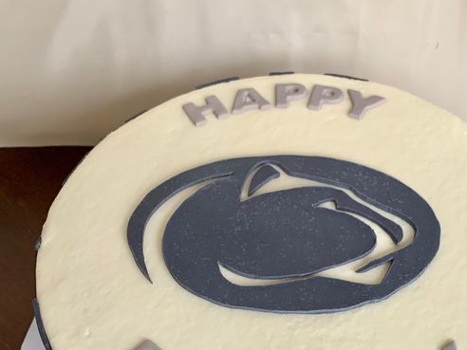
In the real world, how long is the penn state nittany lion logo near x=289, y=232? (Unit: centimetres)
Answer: 13.9
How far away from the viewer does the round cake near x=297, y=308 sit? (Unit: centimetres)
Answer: 55.9
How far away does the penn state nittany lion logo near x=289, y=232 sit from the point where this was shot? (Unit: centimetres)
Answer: 59.1
